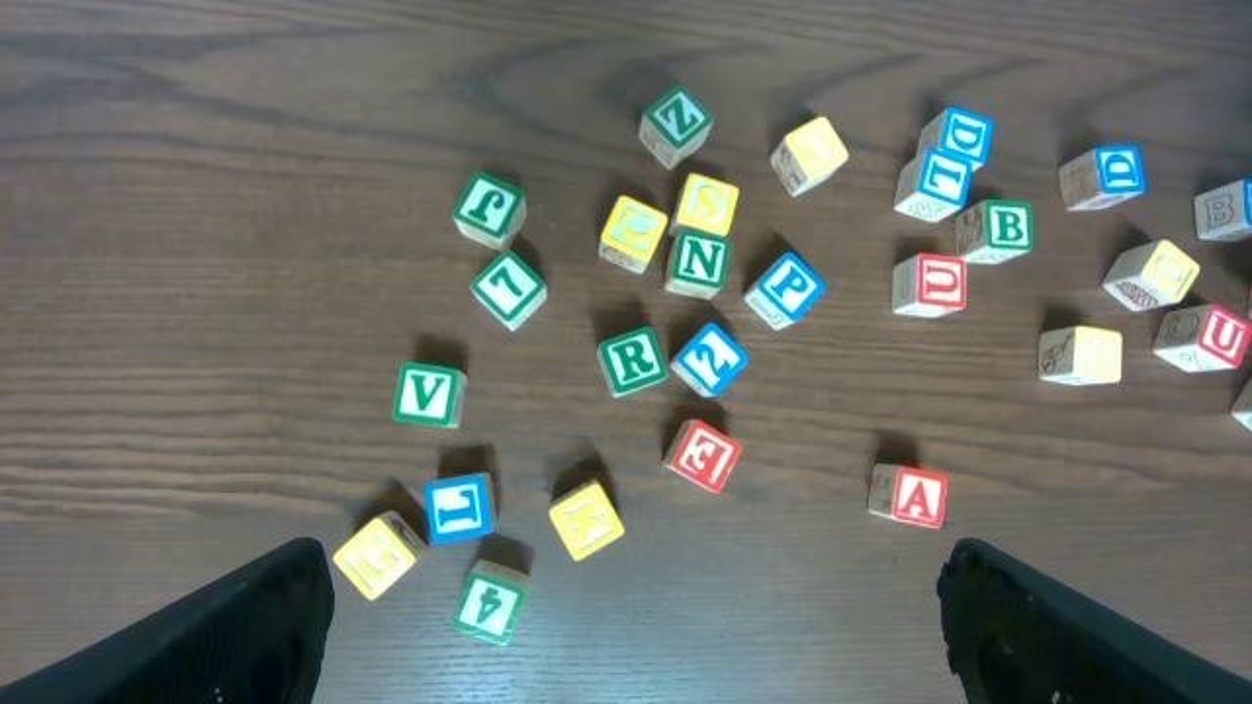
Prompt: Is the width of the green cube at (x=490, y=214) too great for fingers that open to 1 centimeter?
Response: yes

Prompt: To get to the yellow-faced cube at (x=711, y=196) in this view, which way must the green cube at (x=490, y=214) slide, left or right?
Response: right

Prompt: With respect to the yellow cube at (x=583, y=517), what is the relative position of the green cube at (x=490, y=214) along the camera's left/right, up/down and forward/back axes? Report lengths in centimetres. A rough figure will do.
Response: 5 left, 16 up, 1 forward

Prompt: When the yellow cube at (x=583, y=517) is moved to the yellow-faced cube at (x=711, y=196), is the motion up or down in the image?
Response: up

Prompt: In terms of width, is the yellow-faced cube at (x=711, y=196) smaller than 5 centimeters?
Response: yes

